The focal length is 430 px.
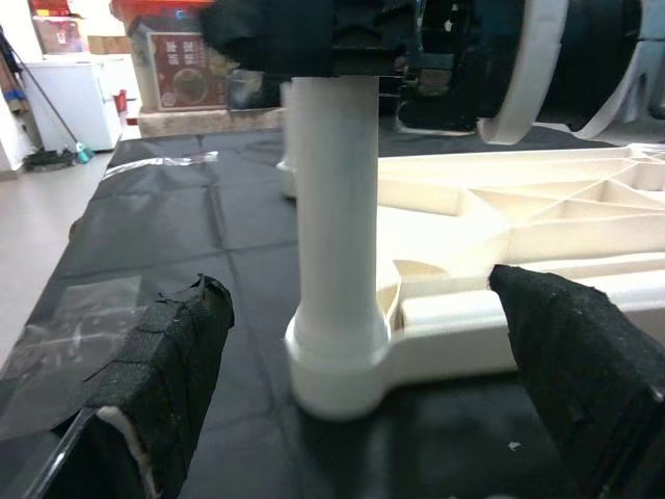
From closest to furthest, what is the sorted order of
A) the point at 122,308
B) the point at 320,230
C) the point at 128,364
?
the point at 128,364 < the point at 320,230 < the point at 122,308

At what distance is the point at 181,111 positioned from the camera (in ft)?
3.766

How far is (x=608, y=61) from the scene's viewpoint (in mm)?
127

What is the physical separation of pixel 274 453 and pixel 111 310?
176 millimetres

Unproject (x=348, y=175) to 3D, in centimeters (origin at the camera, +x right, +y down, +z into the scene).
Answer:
(0.4, -2.8, 16.6)

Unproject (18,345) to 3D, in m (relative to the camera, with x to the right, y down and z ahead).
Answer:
(-0.198, 0.061, 0.263)

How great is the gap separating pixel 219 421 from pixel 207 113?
1.066 meters

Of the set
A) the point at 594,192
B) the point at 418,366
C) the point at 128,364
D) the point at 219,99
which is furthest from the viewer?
the point at 219,99

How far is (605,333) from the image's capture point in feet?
0.224

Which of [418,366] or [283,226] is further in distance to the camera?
[283,226]

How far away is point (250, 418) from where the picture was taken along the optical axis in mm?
208

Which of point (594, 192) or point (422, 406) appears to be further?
point (594, 192)

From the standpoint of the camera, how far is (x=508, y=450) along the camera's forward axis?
18.4 centimetres

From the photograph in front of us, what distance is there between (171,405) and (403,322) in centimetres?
17.6

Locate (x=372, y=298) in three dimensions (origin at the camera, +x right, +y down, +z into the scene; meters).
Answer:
(0.017, 0.024, 0.199)

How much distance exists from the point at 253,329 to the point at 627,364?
0.779 feet

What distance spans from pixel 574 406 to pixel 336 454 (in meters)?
0.140

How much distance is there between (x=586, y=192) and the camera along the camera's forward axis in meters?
0.393

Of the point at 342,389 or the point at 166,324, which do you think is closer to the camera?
the point at 166,324

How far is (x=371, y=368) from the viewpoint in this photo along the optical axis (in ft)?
0.660

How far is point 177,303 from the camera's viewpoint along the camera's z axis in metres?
0.083

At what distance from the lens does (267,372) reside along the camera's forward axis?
0.237 m

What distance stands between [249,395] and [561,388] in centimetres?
17.7
